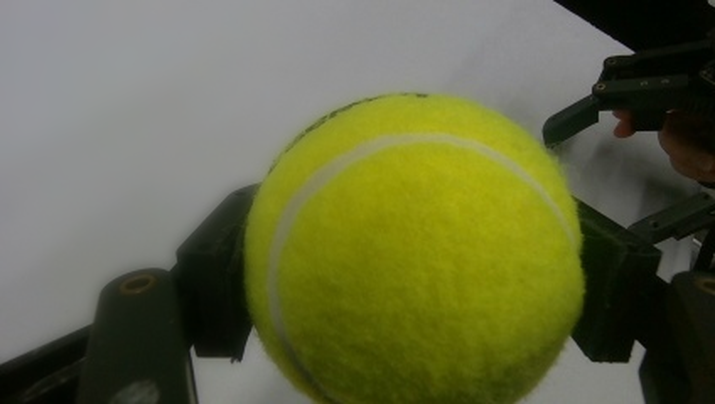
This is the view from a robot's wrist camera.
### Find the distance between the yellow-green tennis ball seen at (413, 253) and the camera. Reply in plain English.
Approximately 4.4 centimeters.

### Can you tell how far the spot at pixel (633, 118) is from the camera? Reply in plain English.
It's roughly 23.9 centimeters from the lens.

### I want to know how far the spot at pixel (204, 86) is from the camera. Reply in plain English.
Estimated at 24.1 centimeters.

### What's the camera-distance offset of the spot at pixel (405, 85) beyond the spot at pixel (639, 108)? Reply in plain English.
Looks like 5.2 centimeters.

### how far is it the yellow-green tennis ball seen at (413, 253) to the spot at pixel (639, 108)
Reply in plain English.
They're about 26.4 centimeters apart.

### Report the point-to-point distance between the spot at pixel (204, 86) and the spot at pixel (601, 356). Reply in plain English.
24.9 centimeters or so.

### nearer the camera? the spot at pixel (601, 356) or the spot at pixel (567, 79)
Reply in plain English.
Pretty sure it's the spot at pixel (601, 356).

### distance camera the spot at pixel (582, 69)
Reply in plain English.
The camera is 34.4 centimeters from the spot at pixel (582, 69).

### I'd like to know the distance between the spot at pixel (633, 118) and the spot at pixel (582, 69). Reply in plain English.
roughly 13.1 centimeters

